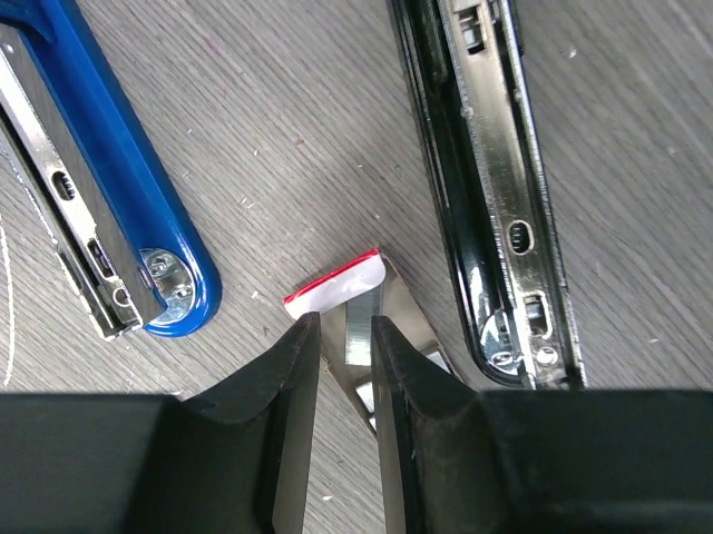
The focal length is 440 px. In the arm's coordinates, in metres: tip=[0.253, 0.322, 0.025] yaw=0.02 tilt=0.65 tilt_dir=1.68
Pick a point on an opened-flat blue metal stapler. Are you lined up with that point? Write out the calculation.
Opened-flat blue metal stapler: pixel (137, 264)
Where the gripper would land if lowered straight down: (346, 314)
Error right in the picture ≈ -0.065 m
Error up in the picture ≈ 0.022 m
Picture right, in the arm's axes = (cos(yaw), sin(yaw)) = (cos(0.02), sin(0.02)) = (1.000, 0.020)
Picture up, in the arm's axes = (-sin(yaw), cos(yaw)) = (-0.020, 1.000)
Move = error right * picture right + error up * picture up = -0.065 * (1.000, 0.020) + 0.022 * (-0.020, 1.000) = (-0.065, 0.021) m
New position = tip + move = (0.253, 0.322) + (-0.065, 0.021) = (0.188, 0.343) m
Distance to move = sqrt((-0.065)^2 + 0.021^2) = 0.068 m
Lined up (within 0.02 m)? 0.068 >= 0.02, so no
